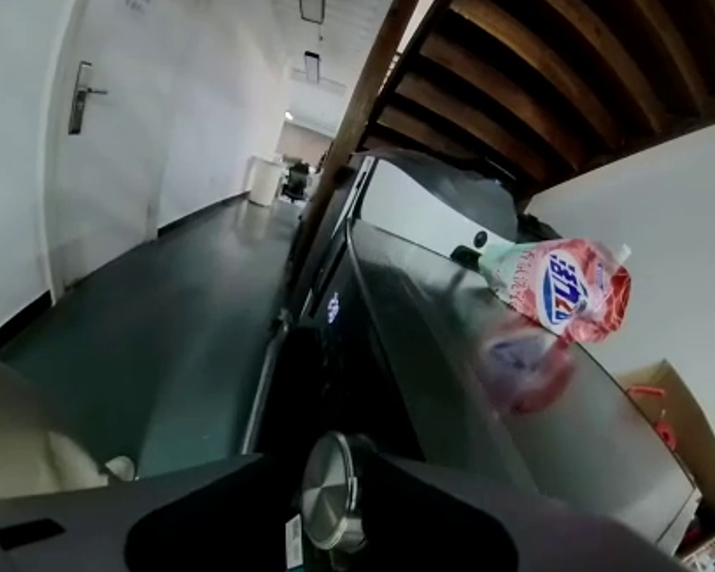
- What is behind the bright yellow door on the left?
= The door is white, not yellow, and it's closed.
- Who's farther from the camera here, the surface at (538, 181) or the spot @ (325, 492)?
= surface at (538, 181)
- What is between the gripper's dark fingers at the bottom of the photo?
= A round, shiny metal object
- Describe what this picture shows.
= A wrist or gripper camera looks over a shiny dark surface with a red and green plastic package on it, beside a hallway with a white door and beneath wooden stairs.
